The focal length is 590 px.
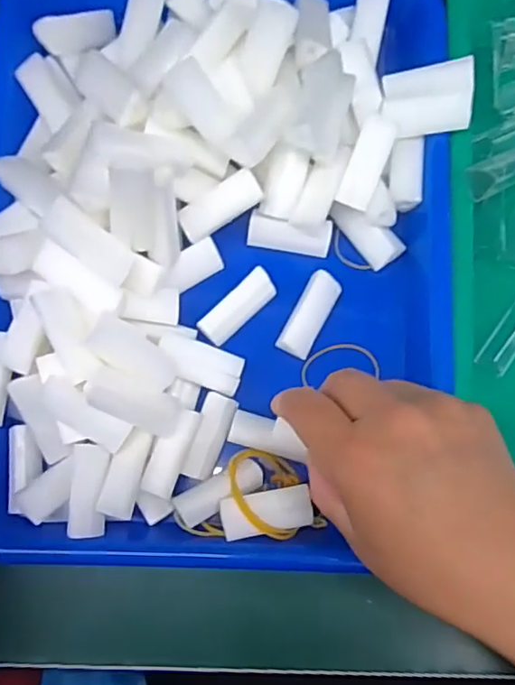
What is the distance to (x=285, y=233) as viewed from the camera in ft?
1.110

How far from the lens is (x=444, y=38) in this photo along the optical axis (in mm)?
351

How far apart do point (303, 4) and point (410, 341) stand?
0.193 m

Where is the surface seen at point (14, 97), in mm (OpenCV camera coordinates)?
(-134, -133, 341)

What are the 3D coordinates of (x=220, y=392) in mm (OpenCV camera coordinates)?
(-19, 27, 311)

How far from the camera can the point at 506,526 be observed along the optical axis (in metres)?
0.210

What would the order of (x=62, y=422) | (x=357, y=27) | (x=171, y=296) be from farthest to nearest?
(x=357, y=27) > (x=171, y=296) > (x=62, y=422)

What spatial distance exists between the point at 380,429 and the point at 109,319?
0.471 ft

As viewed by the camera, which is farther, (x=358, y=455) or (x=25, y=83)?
(x=25, y=83)

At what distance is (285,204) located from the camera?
0.325m

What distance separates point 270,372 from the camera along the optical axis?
32.8 centimetres

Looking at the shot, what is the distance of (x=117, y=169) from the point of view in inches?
10.89

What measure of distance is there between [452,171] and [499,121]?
5.3cm

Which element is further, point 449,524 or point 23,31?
point 23,31

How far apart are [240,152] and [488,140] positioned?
14.6 centimetres

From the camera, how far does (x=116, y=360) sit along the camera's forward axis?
290 mm

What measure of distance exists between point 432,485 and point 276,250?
174mm

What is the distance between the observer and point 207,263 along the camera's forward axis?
0.332 metres

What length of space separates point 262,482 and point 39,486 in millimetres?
113

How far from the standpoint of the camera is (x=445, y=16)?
0.353 m

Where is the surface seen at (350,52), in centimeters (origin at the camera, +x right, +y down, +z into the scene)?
(4.9, -15.4, 33.9)

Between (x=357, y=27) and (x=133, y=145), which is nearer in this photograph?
(x=133, y=145)

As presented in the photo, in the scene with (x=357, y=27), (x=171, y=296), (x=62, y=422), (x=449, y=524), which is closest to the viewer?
(x=449, y=524)
